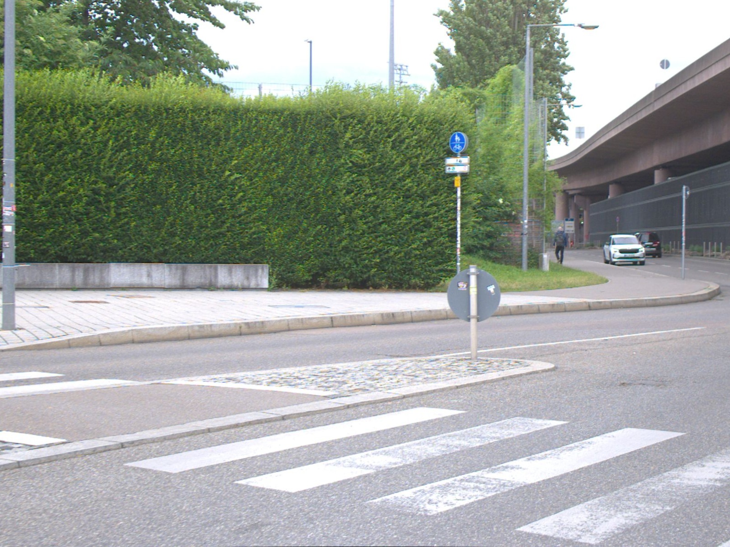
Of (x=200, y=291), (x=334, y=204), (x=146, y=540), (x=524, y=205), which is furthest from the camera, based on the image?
(x=524, y=205)

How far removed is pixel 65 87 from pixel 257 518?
71.4ft

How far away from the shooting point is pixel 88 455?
1019 centimetres

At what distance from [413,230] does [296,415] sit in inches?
761

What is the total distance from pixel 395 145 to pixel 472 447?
20.6m

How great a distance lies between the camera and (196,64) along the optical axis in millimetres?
33751

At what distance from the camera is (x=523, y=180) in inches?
2087

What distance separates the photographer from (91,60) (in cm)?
3055

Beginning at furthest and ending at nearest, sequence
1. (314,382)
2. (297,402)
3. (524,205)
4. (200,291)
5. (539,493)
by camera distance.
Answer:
(524,205) → (200,291) → (314,382) → (297,402) → (539,493)

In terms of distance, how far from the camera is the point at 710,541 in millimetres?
7848

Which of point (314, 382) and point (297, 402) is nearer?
point (297, 402)

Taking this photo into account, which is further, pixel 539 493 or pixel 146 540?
pixel 539 493

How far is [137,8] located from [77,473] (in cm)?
2841

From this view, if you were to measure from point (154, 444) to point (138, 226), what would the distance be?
1895 cm

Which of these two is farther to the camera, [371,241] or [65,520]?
[371,241]

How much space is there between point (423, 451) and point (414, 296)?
18303 mm

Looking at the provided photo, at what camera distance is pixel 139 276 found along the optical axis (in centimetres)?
2924

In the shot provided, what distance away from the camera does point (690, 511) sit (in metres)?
8.57

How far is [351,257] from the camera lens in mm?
31087

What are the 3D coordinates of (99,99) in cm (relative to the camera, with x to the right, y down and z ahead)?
(-494, -322, 2907)

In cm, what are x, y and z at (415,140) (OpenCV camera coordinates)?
(101, -267, 3146)

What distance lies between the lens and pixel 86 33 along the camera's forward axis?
3074cm

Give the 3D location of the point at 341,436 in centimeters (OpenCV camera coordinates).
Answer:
(-17, 119, 1147)
